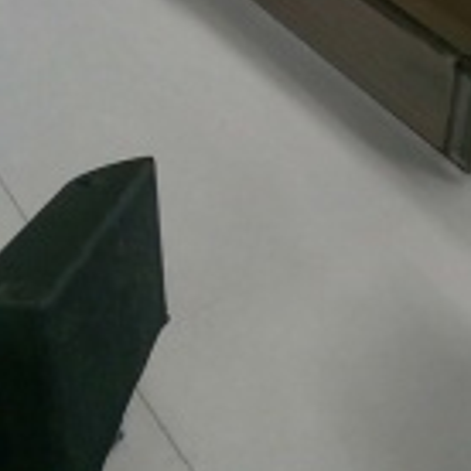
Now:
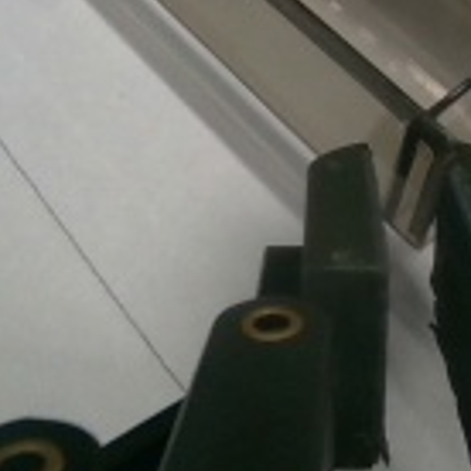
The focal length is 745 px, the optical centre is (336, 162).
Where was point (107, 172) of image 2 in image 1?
hidden
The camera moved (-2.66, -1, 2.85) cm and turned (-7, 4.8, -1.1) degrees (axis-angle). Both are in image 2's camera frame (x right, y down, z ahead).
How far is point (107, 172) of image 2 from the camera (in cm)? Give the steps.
In image 1: hidden, so can't triangulate
Depth: about 12.5 cm
